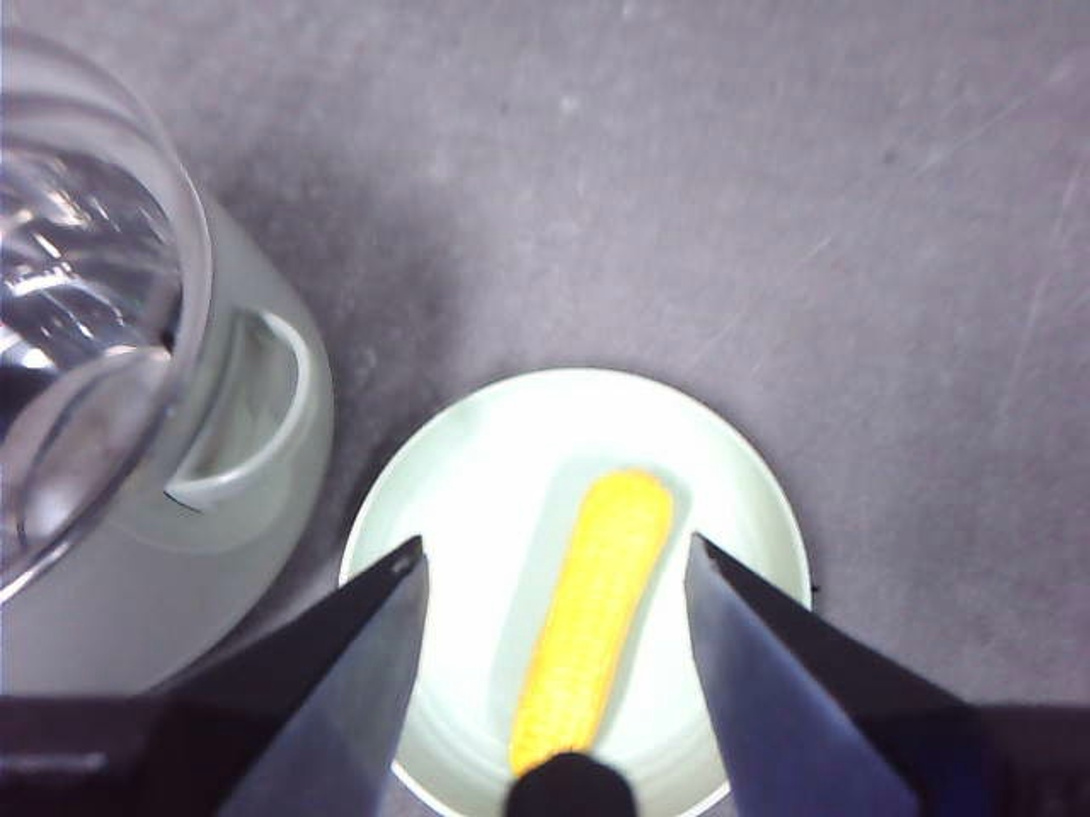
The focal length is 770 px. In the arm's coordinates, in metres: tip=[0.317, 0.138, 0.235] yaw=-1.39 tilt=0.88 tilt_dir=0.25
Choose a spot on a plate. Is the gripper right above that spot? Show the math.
Plate: at (750, 494)
Spot straight below the gripper: (589, 705)
Gap right in the picture ≈ 0.071 m
Gap up in the picture ≈ 0.090 m
Picture right, in the arm's axes = (cos(yaw), sin(yaw)) = (cos(-1.39), sin(-1.39)) = (0.180, -0.984)
Picture up, in the arm's axes = (-sin(yaw), cos(yaw)) = (0.984, 0.180)
Move = gap right × picture right + gap up × picture up = 0.071 × (0.180, -0.984) + 0.090 × (0.984, 0.180) = (0.101, -0.054) m
New position = tip + move = (0.317, 0.138) + (0.101, -0.054) = (0.418, 0.084) m
Distance to move = √(0.101² + (-0.054)²) = 0.115 m
Lined up (within 0.02 m)? 0.115 ≥ 0.02, so no
